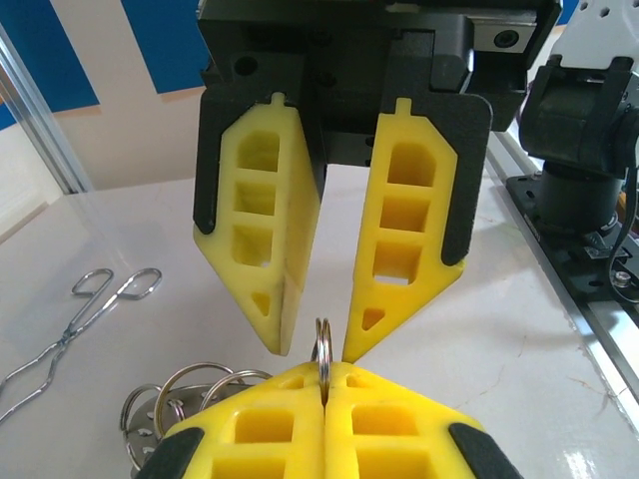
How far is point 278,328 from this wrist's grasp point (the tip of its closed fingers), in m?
0.018

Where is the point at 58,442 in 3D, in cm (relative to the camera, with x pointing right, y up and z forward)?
(-19.4, -15.1, 28.8)

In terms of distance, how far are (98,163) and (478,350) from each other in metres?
0.755

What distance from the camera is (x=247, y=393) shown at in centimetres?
7.7

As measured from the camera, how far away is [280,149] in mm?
99

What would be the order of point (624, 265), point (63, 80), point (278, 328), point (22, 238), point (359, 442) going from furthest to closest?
1. point (63, 80)
2. point (22, 238)
3. point (624, 265)
4. point (278, 328)
5. point (359, 442)

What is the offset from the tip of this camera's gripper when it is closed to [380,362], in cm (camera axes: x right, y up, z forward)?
(4.4, -5.8, 20.1)

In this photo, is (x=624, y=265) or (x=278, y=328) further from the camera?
(x=624, y=265)

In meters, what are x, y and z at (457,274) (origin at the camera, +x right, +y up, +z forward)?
(0.033, -0.009, 0.093)

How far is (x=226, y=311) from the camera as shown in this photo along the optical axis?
37.2cm

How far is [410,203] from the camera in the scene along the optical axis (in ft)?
0.312

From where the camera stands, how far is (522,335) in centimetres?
29.1

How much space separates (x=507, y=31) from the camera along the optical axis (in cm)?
10.2

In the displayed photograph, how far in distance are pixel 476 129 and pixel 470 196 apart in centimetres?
1.6

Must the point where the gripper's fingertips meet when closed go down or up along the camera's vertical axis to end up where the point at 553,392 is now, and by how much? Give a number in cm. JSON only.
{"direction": "down", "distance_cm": 6.5}

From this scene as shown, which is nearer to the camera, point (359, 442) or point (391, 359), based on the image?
point (359, 442)

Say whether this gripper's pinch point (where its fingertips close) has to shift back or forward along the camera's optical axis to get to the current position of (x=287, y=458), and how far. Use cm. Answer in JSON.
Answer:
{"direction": "back", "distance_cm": 3.5}

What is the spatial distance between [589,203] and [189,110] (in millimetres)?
601

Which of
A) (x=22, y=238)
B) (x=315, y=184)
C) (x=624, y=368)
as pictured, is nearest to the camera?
(x=315, y=184)

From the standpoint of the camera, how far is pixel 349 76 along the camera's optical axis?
113 millimetres

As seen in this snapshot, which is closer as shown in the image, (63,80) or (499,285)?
(499,285)

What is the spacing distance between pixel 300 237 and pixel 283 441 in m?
0.057

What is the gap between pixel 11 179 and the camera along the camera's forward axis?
0.654 meters

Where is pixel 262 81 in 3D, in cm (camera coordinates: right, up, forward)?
(-1.5, 4.1, 10.2)

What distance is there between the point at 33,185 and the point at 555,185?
0.801 metres

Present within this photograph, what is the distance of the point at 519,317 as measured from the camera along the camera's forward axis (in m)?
0.305

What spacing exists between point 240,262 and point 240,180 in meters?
0.021
